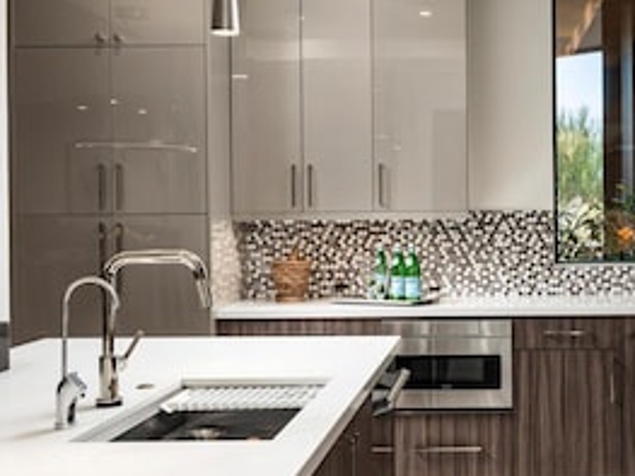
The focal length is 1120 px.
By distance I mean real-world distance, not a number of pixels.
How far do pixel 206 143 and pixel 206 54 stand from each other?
0.40m

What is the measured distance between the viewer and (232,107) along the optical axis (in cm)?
542

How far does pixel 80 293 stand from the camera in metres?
5.31

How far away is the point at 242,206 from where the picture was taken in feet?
17.9

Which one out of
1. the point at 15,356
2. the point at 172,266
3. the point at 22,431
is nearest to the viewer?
the point at 22,431

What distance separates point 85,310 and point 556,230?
2290 millimetres

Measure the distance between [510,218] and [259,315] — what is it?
4.52 ft

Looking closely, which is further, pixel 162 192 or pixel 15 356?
pixel 162 192

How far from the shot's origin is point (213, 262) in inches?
205

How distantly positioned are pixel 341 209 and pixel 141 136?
0.97 metres

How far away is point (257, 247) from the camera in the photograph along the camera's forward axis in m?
5.81

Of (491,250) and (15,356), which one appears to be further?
(491,250)

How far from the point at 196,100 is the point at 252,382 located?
2.46 m

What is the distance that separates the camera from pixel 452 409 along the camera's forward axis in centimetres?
508

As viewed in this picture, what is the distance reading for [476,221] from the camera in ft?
18.5

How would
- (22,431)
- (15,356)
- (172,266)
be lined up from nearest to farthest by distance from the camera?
(22,431) < (15,356) < (172,266)

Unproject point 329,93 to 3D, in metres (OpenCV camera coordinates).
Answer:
(0.06, -0.69, 5.38)

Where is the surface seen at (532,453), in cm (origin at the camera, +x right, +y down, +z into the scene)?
(97, 97, 503)

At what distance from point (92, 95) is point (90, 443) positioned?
10.6 feet

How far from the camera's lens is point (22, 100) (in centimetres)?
529

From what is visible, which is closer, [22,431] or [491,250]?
[22,431]

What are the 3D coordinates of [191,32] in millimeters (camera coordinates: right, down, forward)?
(-550, -918, 5143)

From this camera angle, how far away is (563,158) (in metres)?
5.61
